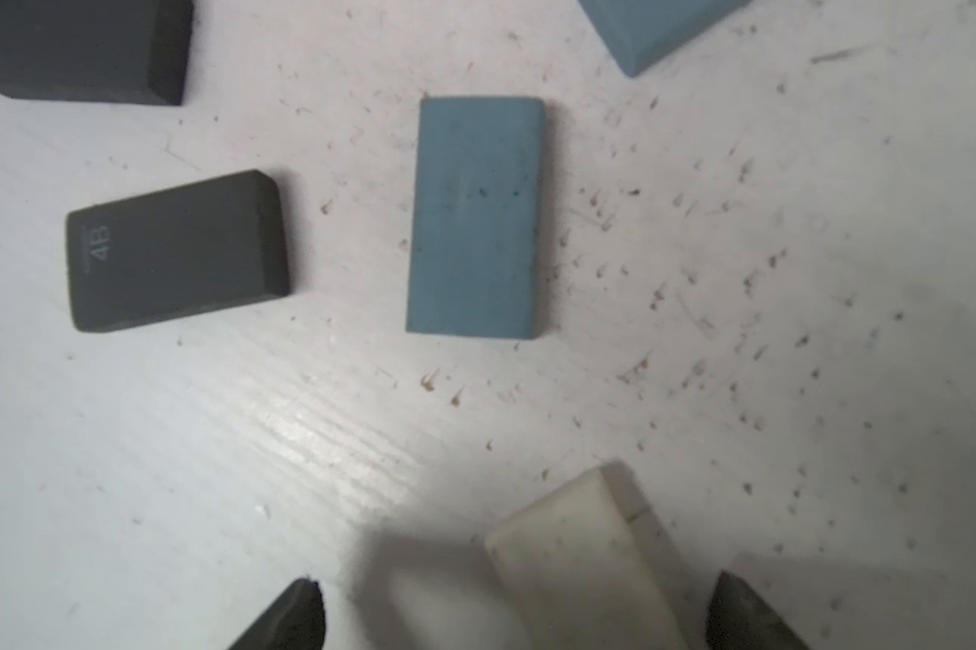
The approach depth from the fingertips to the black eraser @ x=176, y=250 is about 0.037 m.
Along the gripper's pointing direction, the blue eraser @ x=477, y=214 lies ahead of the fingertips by 0.033 m.
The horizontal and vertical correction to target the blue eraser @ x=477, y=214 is 0.007 m to the left and 0.060 m up.
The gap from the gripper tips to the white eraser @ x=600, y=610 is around 0.016 m.
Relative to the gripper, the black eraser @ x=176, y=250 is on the left.
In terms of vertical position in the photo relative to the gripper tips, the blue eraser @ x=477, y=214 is further up.
